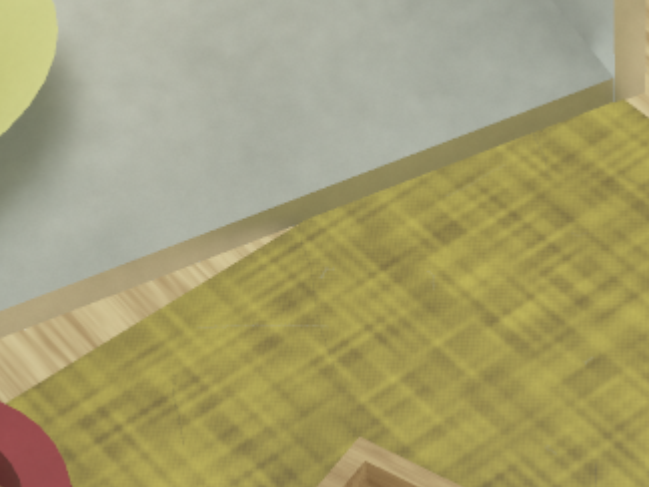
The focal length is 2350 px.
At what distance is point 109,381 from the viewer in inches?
31.27

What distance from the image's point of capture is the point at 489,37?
0.878 meters

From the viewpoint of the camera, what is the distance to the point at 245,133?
854 millimetres

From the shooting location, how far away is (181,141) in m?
0.855

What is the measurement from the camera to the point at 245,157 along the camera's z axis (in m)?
0.846

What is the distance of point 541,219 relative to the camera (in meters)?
0.827

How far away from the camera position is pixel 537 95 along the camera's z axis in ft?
2.799
